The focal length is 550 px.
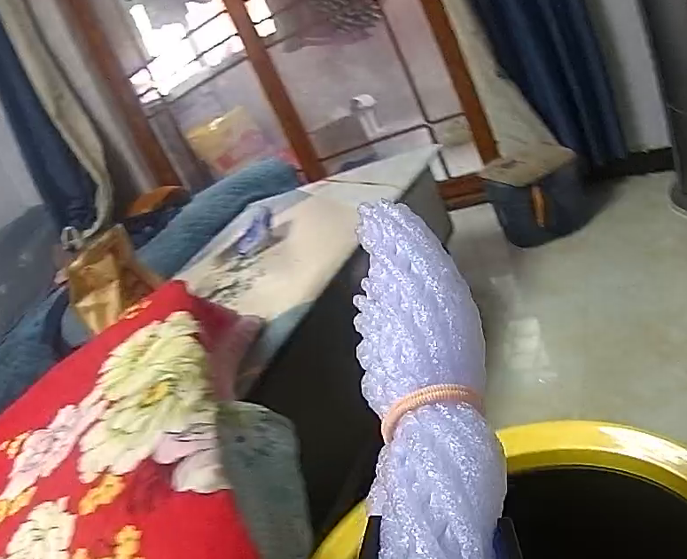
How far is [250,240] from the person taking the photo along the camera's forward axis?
1.270 meters

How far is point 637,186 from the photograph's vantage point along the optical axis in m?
1.702

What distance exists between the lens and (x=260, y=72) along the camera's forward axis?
2310mm

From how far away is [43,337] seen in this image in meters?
2.083

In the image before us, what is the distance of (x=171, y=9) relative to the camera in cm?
236.5

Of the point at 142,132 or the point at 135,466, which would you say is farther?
the point at 142,132

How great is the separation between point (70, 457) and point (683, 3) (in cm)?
159.5

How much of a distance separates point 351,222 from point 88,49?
2.209 metres

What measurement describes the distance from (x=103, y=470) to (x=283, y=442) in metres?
0.158

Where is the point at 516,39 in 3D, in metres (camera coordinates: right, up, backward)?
(0.515, 0.810, -1.600)

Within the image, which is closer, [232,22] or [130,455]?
[130,455]

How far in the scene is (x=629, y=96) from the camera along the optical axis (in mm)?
1670

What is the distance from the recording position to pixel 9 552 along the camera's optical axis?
36.1cm

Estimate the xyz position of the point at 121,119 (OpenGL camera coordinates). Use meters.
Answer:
(-1.180, 0.886, -2.638)

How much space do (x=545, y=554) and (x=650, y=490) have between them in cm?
10.8

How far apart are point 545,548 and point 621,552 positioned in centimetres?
5.6

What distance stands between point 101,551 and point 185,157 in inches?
105.61

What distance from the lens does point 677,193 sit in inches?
58.38

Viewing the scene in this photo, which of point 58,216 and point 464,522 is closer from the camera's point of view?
point 464,522

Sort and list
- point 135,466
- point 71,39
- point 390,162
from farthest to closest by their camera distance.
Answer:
point 71,39 → point 390,162 → point 135,466

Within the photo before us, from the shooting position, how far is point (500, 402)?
1.108 meters

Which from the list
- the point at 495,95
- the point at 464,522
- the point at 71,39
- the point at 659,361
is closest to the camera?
the point at 464,522

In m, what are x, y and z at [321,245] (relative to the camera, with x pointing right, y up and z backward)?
(-0.046, 0.071, -1.129)
